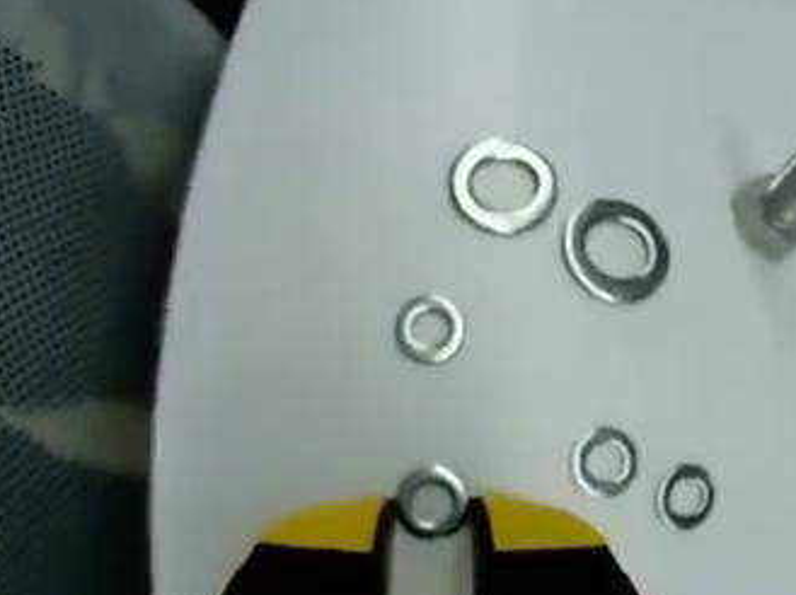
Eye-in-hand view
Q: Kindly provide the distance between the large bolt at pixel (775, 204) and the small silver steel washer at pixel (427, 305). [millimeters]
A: 122 mm
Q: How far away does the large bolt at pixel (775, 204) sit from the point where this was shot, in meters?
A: 0.139 m
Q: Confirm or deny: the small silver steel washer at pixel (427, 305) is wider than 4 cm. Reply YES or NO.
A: NO
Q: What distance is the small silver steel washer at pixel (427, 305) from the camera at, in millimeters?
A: 147 mm
